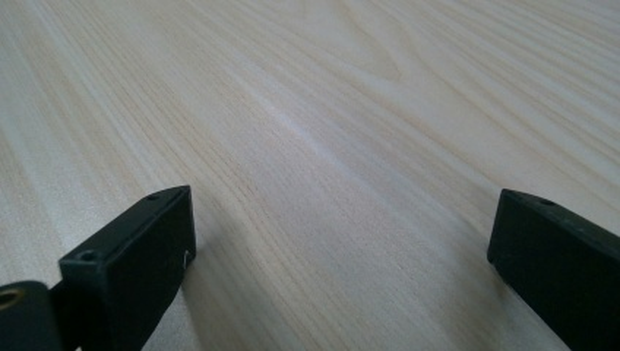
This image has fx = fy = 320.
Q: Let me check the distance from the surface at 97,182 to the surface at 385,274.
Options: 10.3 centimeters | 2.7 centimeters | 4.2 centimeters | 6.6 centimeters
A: 10.3 centimeters
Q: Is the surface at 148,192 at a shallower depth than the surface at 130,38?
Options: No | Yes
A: Yes
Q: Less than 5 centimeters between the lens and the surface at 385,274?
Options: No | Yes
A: No
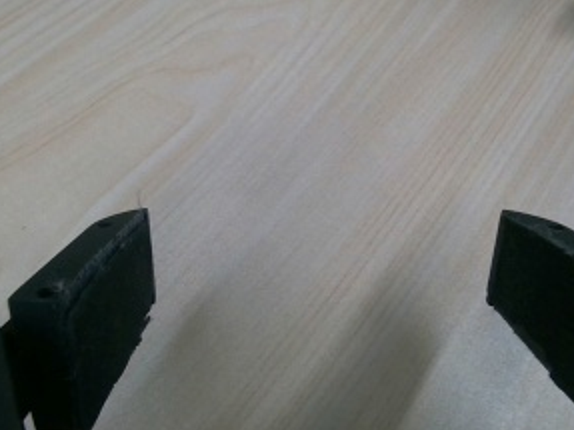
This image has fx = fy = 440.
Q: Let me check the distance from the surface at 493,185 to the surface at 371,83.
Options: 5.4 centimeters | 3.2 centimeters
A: 5.4 centimeters
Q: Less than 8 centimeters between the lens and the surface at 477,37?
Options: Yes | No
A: No
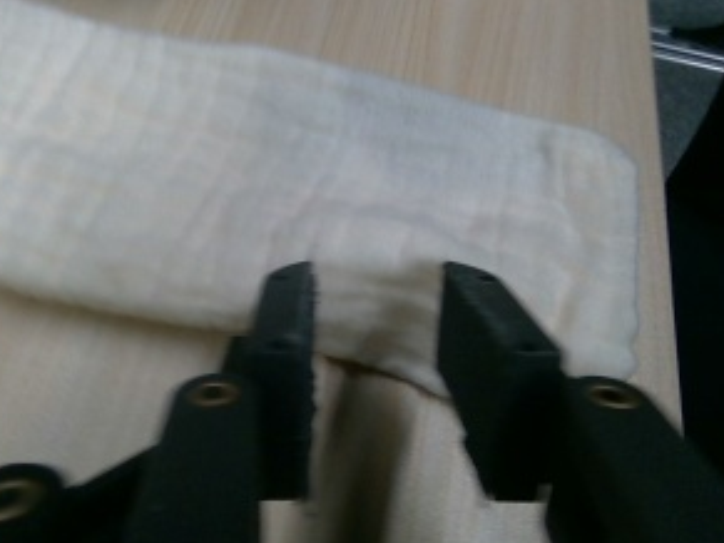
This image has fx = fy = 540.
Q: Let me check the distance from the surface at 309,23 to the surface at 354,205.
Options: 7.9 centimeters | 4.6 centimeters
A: 7.9 centimeters
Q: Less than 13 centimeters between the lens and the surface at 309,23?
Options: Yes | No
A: No
